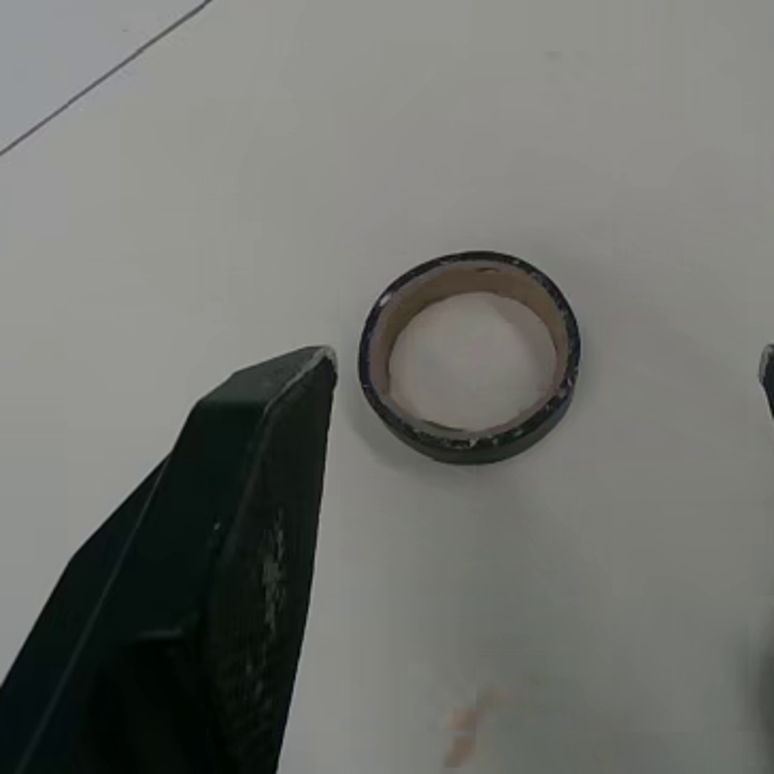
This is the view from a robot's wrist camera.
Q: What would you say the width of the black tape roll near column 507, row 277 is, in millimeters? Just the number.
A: 41
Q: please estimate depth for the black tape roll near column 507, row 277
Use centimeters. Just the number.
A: 16.8
